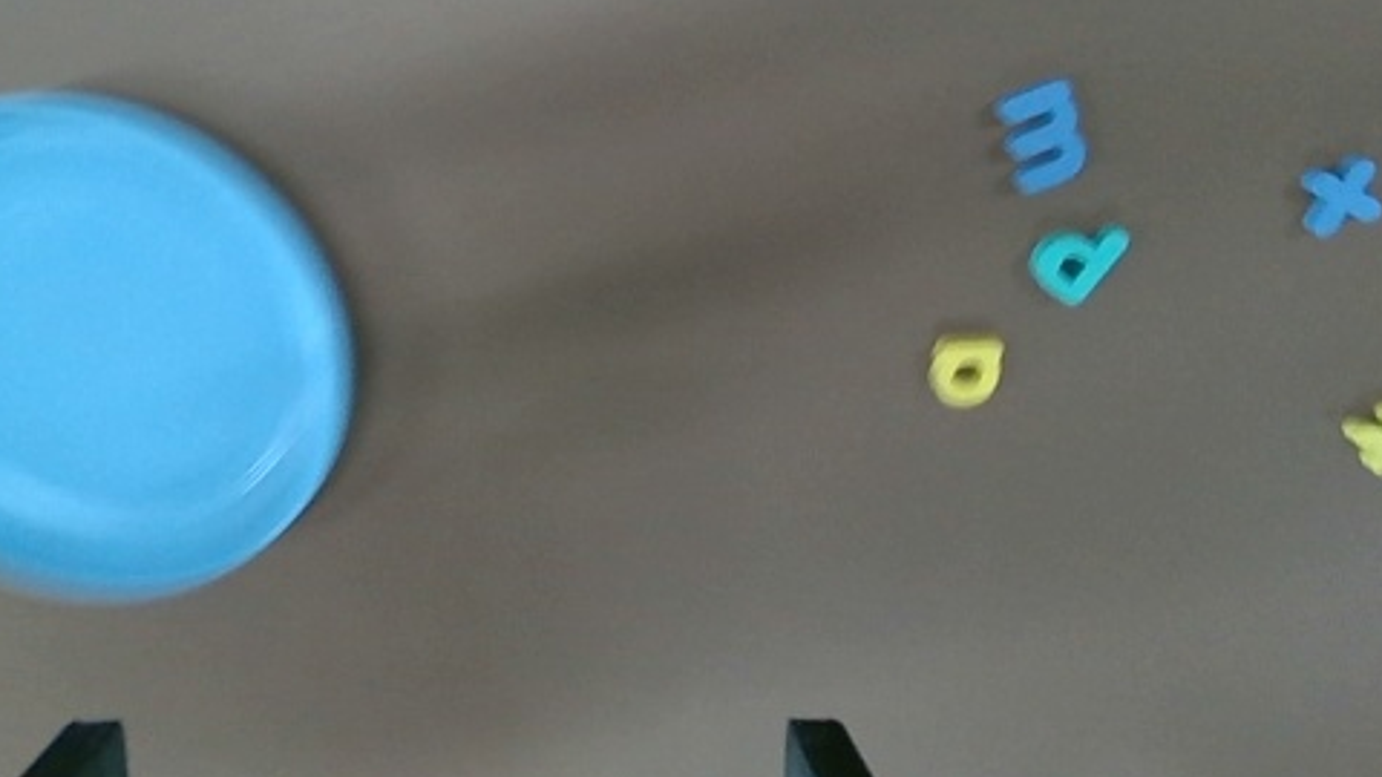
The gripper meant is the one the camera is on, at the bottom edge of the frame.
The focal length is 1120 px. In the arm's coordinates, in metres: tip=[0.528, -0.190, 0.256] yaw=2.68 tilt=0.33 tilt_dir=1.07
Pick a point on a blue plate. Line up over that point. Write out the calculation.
Blue plate: at (70, 355)
Where the gripper would land: (506, 199)
Offset right in the picture ≈ -0.168 m
Offset up in the picture ≈ -0.056 m
Picture right, in the arm's axes = (cos(yaw), sin(yaw)) = (cos(2.68), sin(2.68)) = (-0.895, 0.445)
Picture up, in the arm's axes = (-sin(yaw), cos(yaw)) = (-0.445, -0.895)
Move = offset right × picture right + offset up × picture up = -0.168 × (-0.895, 0.445) + (-0.056) × (-0.445, -0.895) = (0.175, -0.025) m
Goal = tip + move = (0.528, -0.190) + (0.175, -0.025) = (0.703, -0.215) m
Length of the move = √(0.175² + (-0.025)²) = 0.177 m
Lined up before moving (within 0.02 m)? 0.177 ≥ 0.02, so no
